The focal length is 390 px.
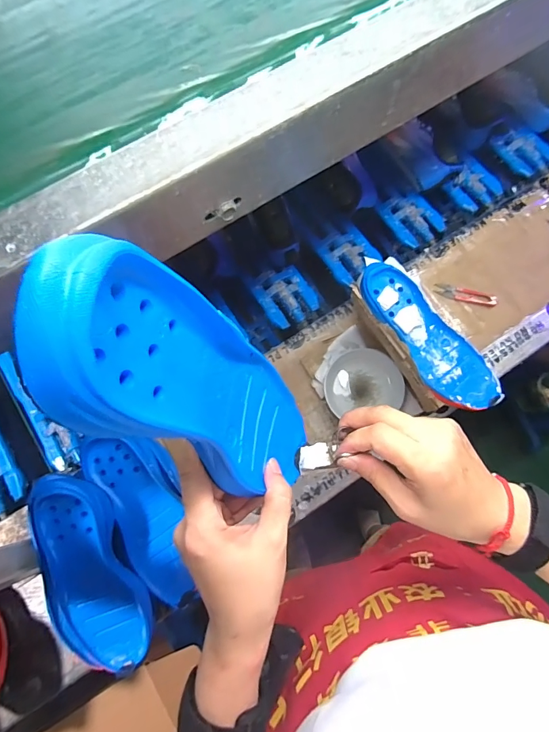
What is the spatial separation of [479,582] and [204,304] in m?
0.396

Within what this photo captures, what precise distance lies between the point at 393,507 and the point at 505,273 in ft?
1.811

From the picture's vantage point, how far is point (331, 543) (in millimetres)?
1152

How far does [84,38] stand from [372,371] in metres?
0.467

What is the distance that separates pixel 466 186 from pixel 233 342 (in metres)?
0.692

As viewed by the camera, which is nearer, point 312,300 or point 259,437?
point 259,437

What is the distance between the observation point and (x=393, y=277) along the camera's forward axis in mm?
566

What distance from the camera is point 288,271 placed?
700 mm

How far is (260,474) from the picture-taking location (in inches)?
11.12

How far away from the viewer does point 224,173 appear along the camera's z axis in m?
0.287

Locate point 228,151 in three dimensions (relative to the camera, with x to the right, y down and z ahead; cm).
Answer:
(-2.9, -14.5, 26.9)

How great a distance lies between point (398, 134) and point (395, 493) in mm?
703

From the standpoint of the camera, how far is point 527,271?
2.107 ft

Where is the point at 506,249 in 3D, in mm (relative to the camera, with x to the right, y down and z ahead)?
(408, -203, 654)

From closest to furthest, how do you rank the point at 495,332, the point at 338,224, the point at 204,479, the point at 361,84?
the point at 204,479
the point at 361,84
the point at 495,332
the point at 338,224

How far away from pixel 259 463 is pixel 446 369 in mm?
376

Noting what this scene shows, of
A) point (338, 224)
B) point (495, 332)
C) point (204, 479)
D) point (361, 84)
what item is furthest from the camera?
point (338, 224)

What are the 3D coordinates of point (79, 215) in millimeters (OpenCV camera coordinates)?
(-122, -95, 259)

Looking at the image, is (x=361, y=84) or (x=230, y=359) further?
(x=361, y=84)

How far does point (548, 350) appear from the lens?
1.075m

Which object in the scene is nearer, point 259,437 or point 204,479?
point 204,479

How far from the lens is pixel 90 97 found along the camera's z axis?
280mm

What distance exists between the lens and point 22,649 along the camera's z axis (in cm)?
55.6
